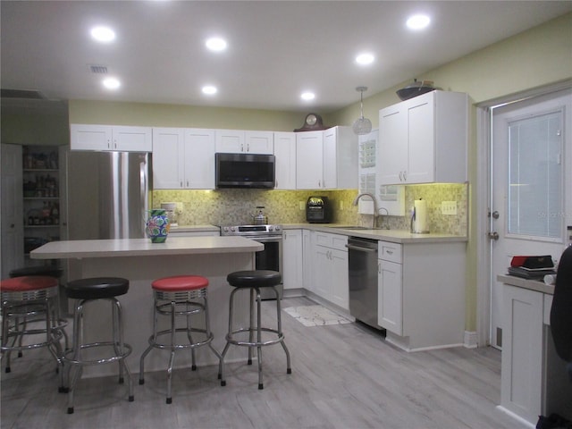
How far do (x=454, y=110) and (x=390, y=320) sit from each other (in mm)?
1893

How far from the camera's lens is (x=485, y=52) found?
353 centimetres

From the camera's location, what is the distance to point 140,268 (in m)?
3.17

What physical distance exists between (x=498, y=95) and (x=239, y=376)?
2918mm

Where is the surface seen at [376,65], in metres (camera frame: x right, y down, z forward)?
(0.85, -1.39, 4.04)

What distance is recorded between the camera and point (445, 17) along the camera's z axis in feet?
9.75

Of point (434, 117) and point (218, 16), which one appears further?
point (434, 117)

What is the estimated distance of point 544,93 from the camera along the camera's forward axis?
3.16 m

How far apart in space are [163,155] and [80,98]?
3.99 feet

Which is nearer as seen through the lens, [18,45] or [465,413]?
[465,413]

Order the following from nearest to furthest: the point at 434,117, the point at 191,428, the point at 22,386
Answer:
the point at 191,428, the point at 22,386, the point at 434,117

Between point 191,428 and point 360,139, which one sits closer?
point 191,428

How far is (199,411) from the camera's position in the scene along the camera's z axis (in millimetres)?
2572

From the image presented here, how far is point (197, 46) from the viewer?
3.54 meters

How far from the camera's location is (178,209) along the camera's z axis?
5816 mm

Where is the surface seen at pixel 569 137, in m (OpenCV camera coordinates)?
(1.97, -0.54, 3.00)

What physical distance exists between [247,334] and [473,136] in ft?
8.30

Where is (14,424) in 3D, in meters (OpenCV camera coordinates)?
(-1.52, 1.18, 2.43)

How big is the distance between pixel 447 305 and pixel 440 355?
0.44 m

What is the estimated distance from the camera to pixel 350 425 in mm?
2400

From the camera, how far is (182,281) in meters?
2.80

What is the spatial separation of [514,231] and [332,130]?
106 inches

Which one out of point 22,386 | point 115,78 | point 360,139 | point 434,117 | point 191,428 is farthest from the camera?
point 360,139
